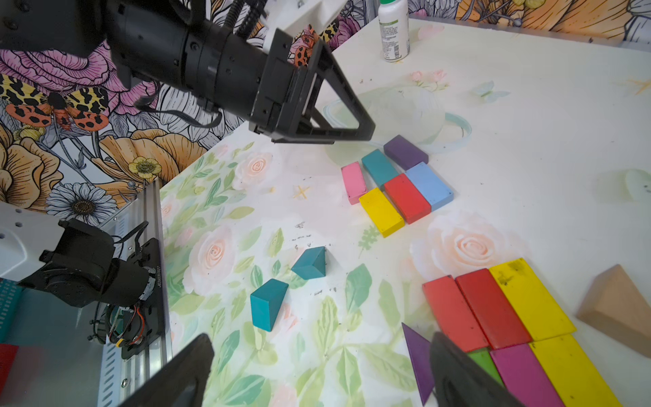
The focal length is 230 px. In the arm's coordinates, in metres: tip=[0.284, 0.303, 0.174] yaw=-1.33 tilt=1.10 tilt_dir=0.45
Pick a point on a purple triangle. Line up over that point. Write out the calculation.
Purple triangle: pixel (417, 342)
Where the gripper would land: (384, 364)
Gap right in the picture ~ 0.034 m
Gap up in the picture ~ 0.013 m
Picture right, in the arm's axes = (cos(yaw), sin(yaw)) = (cos(-1.33), sin(-1.33)) = (0.238, -0.971)
Picture up, in the arm's axes = (-sin(yaw), cos(yaw)) = (0.971, 0.238)
Move = gap right * picture right + gap up * picture up = 0.034 * (0.238, -0.971) + 0.013 * (0.971, 0.238) = (0.021, -0.030) m
Goal = tip + move = (0.284, 0.303) + (0.021, -0.030) = (0.305, 0.273) m
Distance to move = sqrt(0.021**2 + (-0.030)**2) = 0.037 m
Already lined up (within 0.02 m)? 0.037 >= 0.02, so no
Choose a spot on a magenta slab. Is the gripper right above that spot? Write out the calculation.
Magenta slab: pixel (527, 383)
Where the gripper would land: (384, 364)
Gap right in the picture ~ 0.106 m
Gap up in the picture ~ -0.013 m
Picture right, in the arm's axes = (cos(yaw), sin(yaw)) = (cos(-1.33), sin(-1.33)) = (0.238, -0.971)
Picture up, in the arm's axes = (-sin(yaw), cos(yaw)) = (0.971, 0.238)
Move = gap right * picture right + gap up * picture up = 0.106 * (0.238, -0.971) + (-0.013) * (0.971, 0.238) = (0.013, -0.106) m
Goal = tip + move = (0.284, 0.303) + (0.013, -0.106) = (0.297, 0.197) m
Distance to move = sqrt(0.013**2 + (-0.106)**2) = 0.107 m
Lined up (within 0.02 m)? 0.107 >= 0.02, so no
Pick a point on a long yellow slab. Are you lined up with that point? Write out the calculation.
Long yellow slab: pixel (385, 216)
Where the gripper would land: (384, 364)
Gap right in the picture ~ 0.024 m
Gap up in the picture ~ 0.144 m
Picture right, in the arm's axes = (cos(yaw), sin(yaw)) = (cos(-1.33), sin(-1.33)) = (0.238, -0.971)
Picture up, in the arm's axes = (-sin(yaw), cos(yaw)) = (0.971, 0.238)
Move = gap right * picture right + gap up * picture up = 0.024 * (0.238, -0.971) + 0.144 * (0.971, 0.238) = (0.146, 0.011) m
Goal = tip + move = (0.284, 0.303) + (0.146, 0.011) = (0.430, 0.314) m
Distance to move = sqrt(0.146**2 + 0.011**2) = 0.146 m
Lined up (within 0.02 m)? 0.146 >= 0.02, so no
